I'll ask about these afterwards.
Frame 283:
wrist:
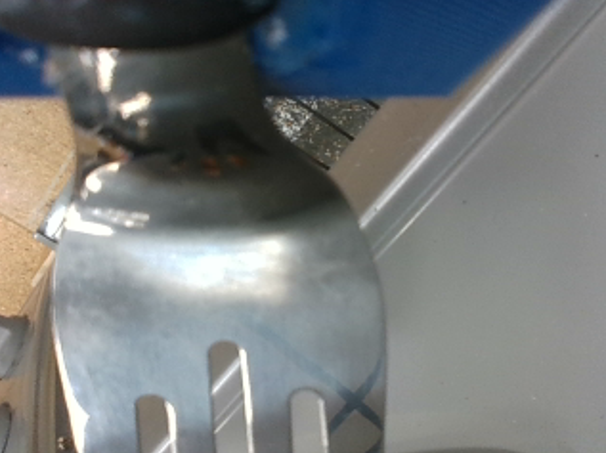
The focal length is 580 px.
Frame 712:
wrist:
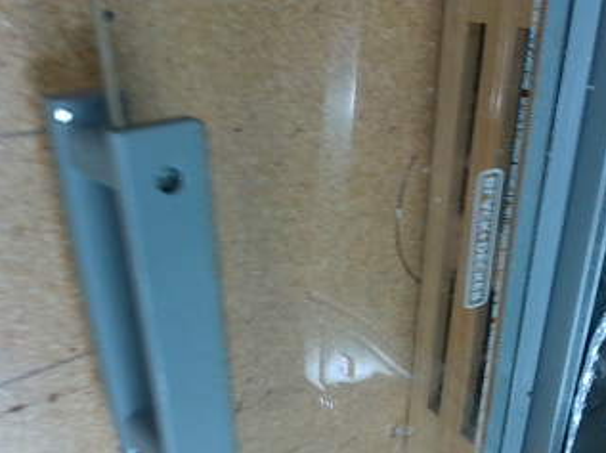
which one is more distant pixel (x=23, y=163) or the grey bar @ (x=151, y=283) pixel (x=23, y=163)
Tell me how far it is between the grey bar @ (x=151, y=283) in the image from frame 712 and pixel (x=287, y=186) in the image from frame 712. 105 millimeters
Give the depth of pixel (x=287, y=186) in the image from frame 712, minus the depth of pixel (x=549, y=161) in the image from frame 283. 96 millimeters
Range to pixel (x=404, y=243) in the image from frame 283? 158 millimeters
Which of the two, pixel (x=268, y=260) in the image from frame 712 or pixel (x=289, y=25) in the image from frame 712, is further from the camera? pixel (x=268, y=260) in the image from frame 712
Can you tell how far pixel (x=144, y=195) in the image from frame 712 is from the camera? 140 millimeters
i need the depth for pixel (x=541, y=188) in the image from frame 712 230 millimeters
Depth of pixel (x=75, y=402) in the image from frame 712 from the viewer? 225 millimeters
